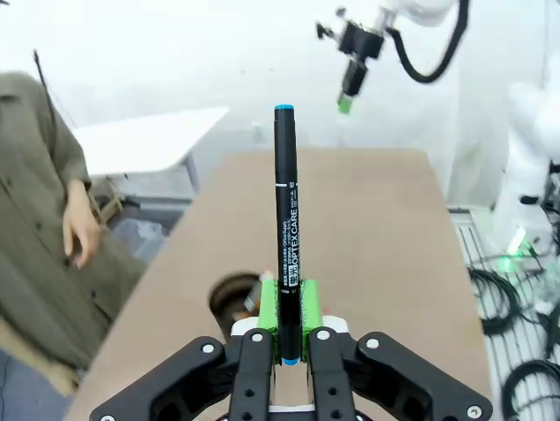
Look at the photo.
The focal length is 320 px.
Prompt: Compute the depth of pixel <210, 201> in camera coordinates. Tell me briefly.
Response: It's about 30 inches away.

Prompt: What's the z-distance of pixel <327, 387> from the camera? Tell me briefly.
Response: Somewhere near 3 inches.

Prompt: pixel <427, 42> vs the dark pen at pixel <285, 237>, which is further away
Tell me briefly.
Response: Pixel <427, 42>.

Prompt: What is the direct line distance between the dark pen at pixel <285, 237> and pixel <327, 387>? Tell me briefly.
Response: Best guess: 3 inches.

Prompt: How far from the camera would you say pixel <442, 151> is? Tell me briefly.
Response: About 67 inches from the camera.

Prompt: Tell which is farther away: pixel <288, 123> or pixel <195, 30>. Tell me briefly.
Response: It would be pixel <195, 30>.

